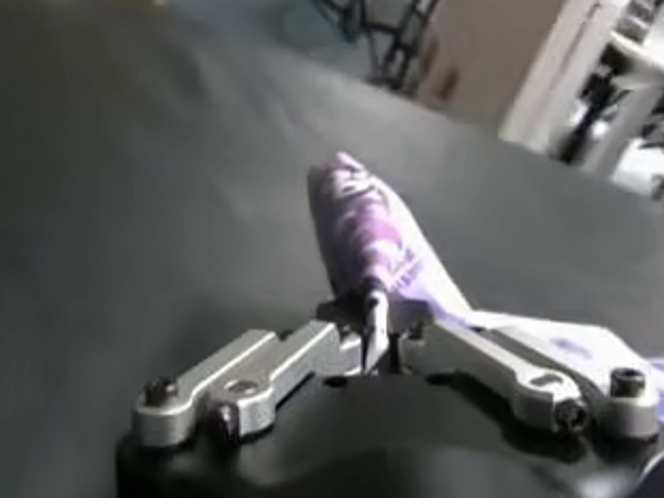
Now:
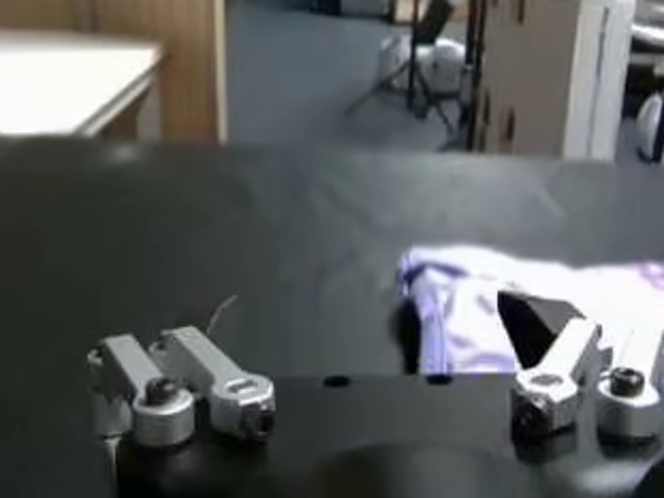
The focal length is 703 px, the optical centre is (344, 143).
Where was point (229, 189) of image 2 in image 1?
[178, 71]
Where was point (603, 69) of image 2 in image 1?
[571, 61]
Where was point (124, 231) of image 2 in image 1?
[32, 86]
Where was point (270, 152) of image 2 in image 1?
[233, 40]
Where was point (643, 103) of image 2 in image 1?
hidden
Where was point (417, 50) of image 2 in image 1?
out of view
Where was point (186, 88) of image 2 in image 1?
out of view
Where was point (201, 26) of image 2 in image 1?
out of view
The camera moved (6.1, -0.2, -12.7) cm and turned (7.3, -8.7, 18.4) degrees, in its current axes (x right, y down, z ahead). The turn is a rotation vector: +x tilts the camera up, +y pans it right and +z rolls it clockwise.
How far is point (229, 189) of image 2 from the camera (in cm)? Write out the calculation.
Match in image 1: (178, 71)
Lens distortion: small
With the camera's turn undone = (178, 71) rotated by (-7.3, 8.7, -18.4) degrees = (286, 198)
Shift in x = 286 − 229 = 57 px
Pixels from centre = 286 − 344 = -58 px
Depth = (focal length × move right − pixels from centre × move ahead) ÷ shift = (703 × 6.1 − (-58) × (-12.7)) ÷ 57 = (4288.3 − 736.6) ÷ 57 = 3551.7 ÷ 57 = 62.3 cm
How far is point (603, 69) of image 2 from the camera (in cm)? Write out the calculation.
Match in image 1: (571, 61)
Lens distortion: small
With the camera's turn undone = (571, 61) rotated by (-7.3, 8.7, -18.4) degrees = (664, 59)
Shift in x = 664 − 603 = 61 px
Pixels from centre = 664 − 344 = 320 px
Depth = (focal length × move right − pixels from centre × move ahead) ÷ shift = (703 × 6.1 − 320 × (-12.7)) ÷ 61 = (4288.3 − (-4064)) ÷ 61 = 8352.3 ÷ 61 = 136.9 cm
